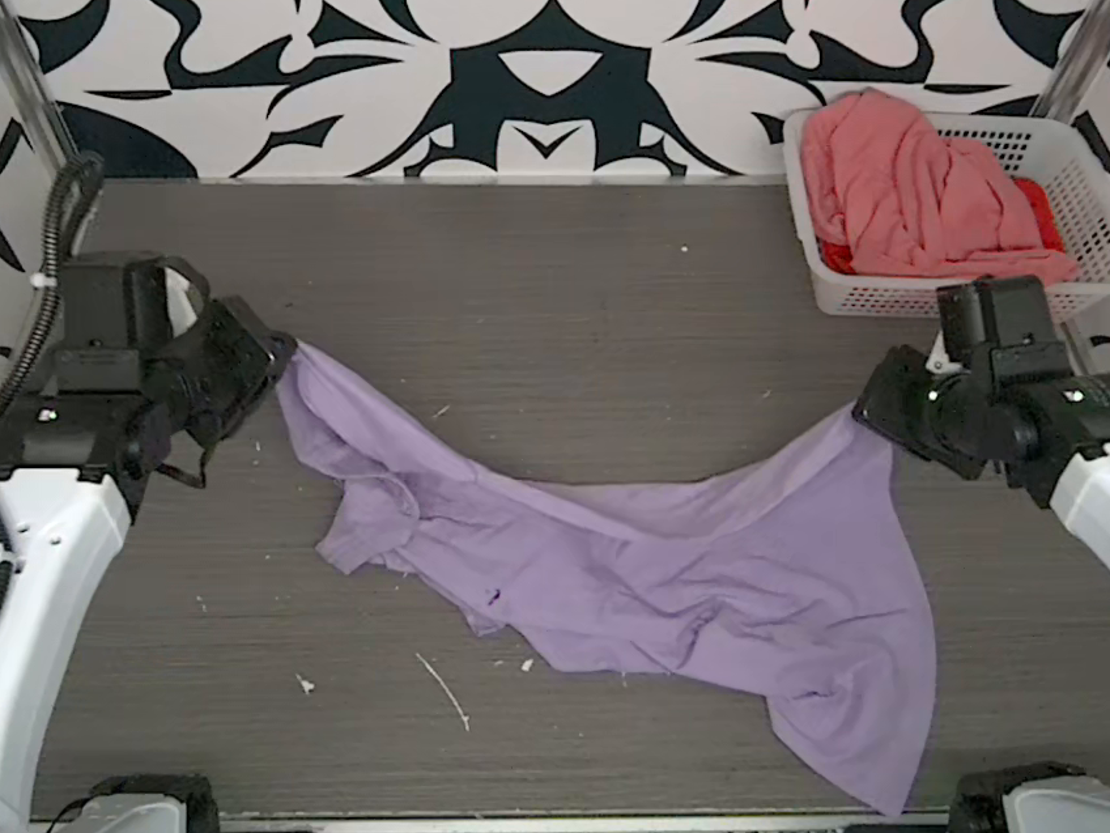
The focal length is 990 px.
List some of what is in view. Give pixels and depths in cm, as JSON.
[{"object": "red t-shirt", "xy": [833, 256], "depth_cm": 112.8}]
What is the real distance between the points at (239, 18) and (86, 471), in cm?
70.4
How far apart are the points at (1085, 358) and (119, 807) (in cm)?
106.4
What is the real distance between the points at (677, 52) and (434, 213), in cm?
35.8
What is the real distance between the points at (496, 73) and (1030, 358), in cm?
70.4
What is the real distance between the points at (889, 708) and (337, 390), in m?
0.534
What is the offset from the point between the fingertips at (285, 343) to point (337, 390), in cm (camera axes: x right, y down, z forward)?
3.7, 4.2, 3.4
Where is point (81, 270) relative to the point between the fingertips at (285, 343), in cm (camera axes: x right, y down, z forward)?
-7.1, -5.6, -22.0
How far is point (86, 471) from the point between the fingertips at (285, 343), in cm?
28.6
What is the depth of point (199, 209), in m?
1.253
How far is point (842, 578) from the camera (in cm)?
90.6
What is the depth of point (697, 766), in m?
0.810
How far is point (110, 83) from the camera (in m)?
1.162
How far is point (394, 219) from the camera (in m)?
1.256
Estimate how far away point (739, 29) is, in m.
1.112
